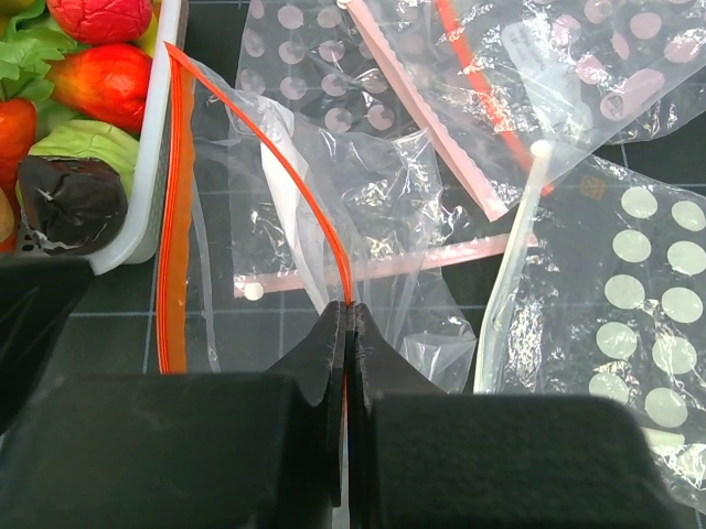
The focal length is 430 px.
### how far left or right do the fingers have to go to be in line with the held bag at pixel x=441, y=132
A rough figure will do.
7cm right

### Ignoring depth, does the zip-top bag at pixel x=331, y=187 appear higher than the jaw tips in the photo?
yep

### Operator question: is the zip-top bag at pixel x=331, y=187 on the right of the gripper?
nope

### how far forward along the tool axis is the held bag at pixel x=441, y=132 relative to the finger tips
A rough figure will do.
about 23cm

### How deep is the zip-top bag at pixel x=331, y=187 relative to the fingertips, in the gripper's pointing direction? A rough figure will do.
about 21cm

